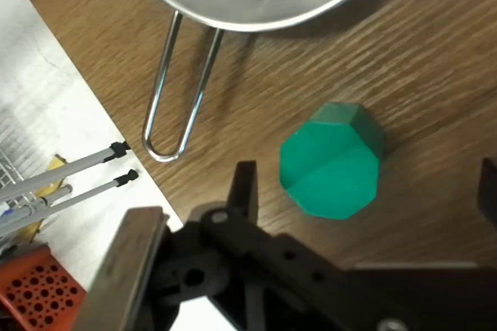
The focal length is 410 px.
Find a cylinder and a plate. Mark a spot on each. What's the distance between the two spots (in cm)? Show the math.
Cylinder: pixel (329, 169), depth ~ 15.8 cm
Plate: pixel (257, 13), depth ~ 17.4 cm
Offset in the image plane ~ 7.1 cm
Depth offset = 17.4 - 15.8 = 1.6 cm
Distance = sqrt(offset in the image plane**2 + depth offset**2) = sqrt(7.1**2 + 1.6**2) = 7.3 cm
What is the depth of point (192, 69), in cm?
21.0
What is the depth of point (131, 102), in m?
0.223
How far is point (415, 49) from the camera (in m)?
0.180
